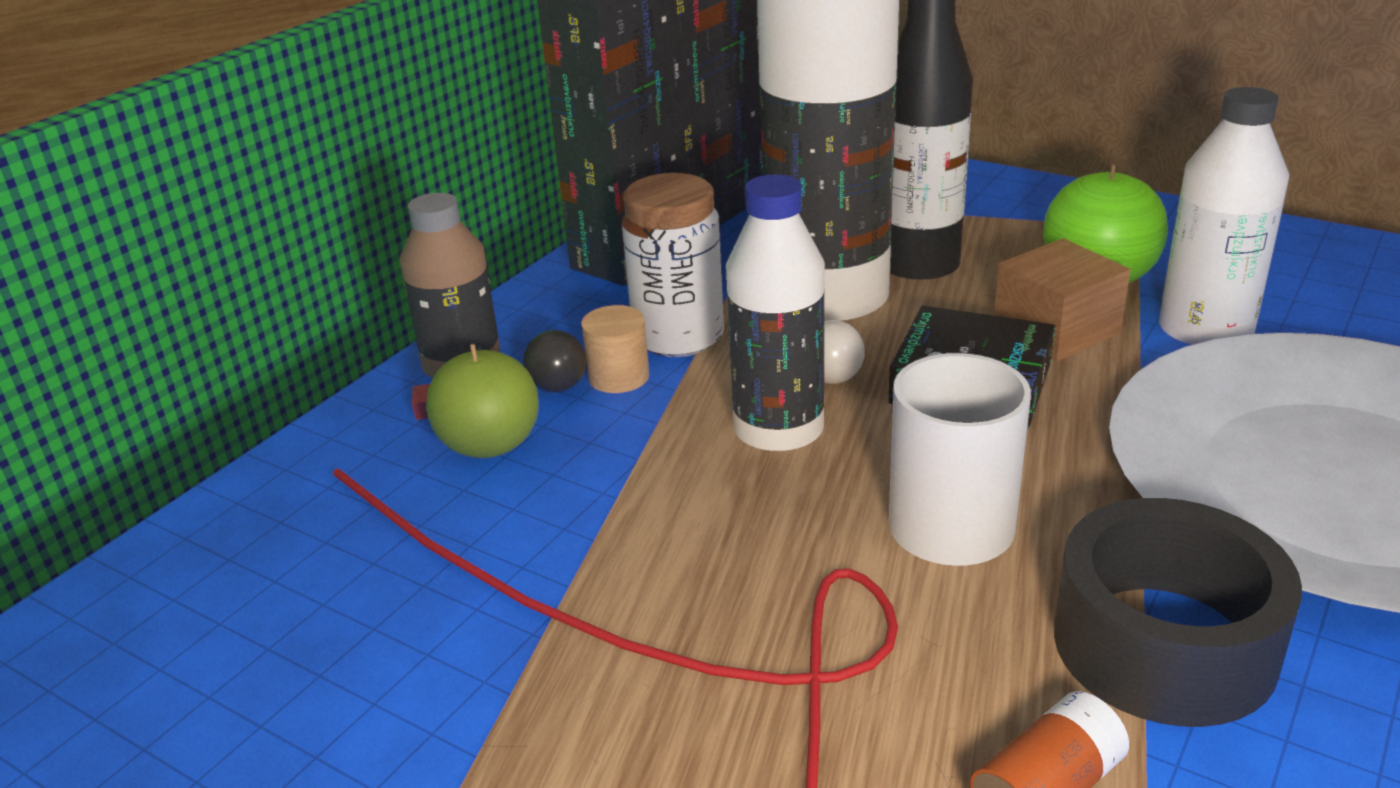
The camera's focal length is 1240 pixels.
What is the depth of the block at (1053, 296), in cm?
81.4
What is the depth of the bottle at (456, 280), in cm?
77.1
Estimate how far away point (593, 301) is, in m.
0.89
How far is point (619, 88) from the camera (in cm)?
83.9
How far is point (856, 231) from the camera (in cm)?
81.5
